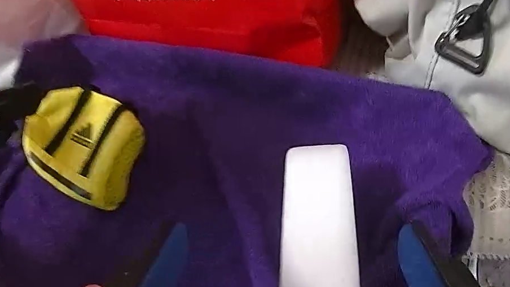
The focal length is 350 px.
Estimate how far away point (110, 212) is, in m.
0.199
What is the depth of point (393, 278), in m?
0.153
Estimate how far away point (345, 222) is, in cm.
13.9
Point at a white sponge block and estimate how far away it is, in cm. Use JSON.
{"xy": [319, 240], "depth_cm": 13.5}
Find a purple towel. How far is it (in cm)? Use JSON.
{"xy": [228, 116], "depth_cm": 23.7}
